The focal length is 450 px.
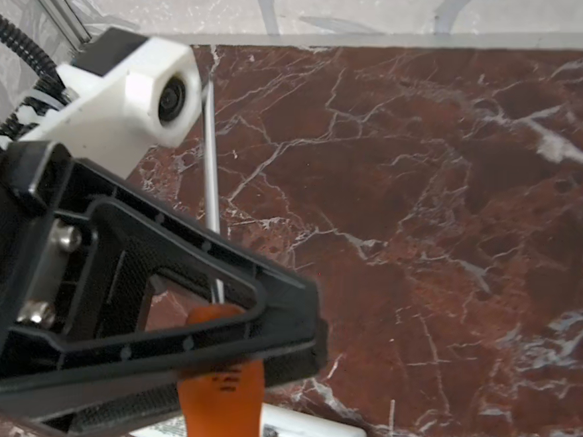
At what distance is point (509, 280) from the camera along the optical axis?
368 millimetres

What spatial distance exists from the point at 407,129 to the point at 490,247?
129mm

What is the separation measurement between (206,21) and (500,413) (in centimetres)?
55.1

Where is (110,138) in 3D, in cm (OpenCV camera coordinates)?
(-7.1, -2.9, 16.4)

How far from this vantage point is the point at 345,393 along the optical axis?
0.35 m

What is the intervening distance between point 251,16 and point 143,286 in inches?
20.70

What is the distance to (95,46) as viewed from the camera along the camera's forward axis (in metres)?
0.17

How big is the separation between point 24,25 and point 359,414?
731mm

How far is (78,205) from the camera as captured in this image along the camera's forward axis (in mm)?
123

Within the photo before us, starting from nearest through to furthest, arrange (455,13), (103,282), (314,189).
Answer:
(103,282) < (314,189) < (455,13)

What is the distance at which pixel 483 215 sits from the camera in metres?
0.40

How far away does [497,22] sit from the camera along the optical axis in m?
0.50

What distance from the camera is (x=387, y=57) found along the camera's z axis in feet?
1.66

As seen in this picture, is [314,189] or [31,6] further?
[31,6]

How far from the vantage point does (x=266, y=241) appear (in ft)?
1.42

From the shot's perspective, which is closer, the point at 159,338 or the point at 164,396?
the point at 159,338

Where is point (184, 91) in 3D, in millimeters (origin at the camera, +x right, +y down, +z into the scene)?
(-46, -49, 181)

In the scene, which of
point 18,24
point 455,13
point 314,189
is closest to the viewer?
point 314,189

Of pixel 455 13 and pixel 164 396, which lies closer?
pixel 164 396

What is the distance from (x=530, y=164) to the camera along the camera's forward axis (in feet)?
1.34

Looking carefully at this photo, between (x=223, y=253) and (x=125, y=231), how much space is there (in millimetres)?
31

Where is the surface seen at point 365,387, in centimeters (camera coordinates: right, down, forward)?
(4.9, 11.6, 35.2)

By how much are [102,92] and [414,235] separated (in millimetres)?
302
